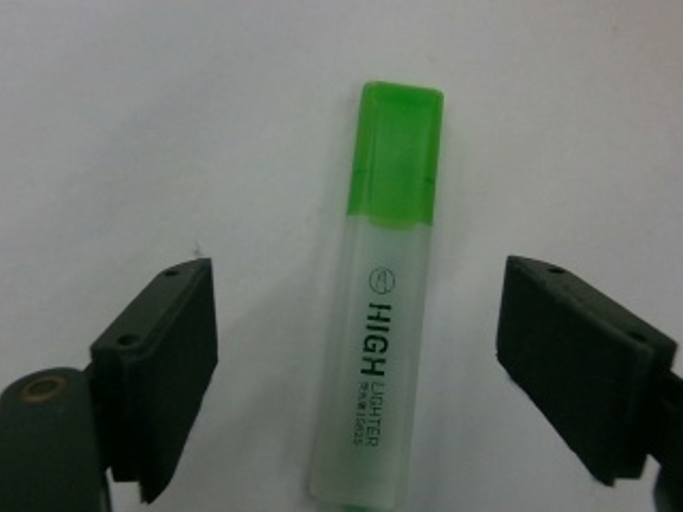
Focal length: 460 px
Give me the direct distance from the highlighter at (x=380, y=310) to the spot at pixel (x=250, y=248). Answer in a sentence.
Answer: The vector from the highlighter at (x=380, y=310) to the spot at pixel (x=250, y=248) has a length of 42 millimetres.
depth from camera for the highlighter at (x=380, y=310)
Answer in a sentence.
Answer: The camera is separated from the highlighter at (x=380, y=310) by 126 millimetres.
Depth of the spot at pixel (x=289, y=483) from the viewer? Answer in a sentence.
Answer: The spot at pixel (x=289, y=483) lies at roughly 130 millimetres from the camera.
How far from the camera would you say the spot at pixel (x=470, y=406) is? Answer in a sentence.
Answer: The z-distance from the camera to the spot at pixel (x=470, y=406) is 136 millimetres.
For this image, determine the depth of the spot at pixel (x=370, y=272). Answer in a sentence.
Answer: Looking through the camera, the spot at pixel (x=370, y=272) is about 128 millimetres away.
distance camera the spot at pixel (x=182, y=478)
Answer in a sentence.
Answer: From the lens, the spot at pixel (x=182, y=478) is about 128 millimetres away.
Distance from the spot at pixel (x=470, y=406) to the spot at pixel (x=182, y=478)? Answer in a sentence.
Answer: The spot at pixel (x=182, y=478) and the spot at pixel (x=470, y=406) are 85 millimetres apart.
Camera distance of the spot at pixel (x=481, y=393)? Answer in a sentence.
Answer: In this image, the depth of the spot at pixel (x=481, y=393) is roughly 137 millimetres.
